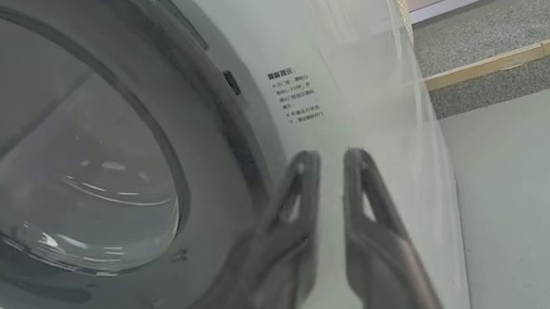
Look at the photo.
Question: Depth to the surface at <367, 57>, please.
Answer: Approximately 39.8 centimetres

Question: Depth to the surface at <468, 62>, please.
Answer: Approximately 85.8 centimetres

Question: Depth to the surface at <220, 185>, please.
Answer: Approximately 35.2 centimetres

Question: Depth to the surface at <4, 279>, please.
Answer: Approximately 53.4 centimetres

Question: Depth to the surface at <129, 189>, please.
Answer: Approximately 48.7 centimetres

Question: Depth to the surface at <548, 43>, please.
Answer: Approximately 79.2 centimetres

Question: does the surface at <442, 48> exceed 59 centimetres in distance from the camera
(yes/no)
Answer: Yes

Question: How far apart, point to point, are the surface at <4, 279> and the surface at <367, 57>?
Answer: Approximately 44.8 centimetres

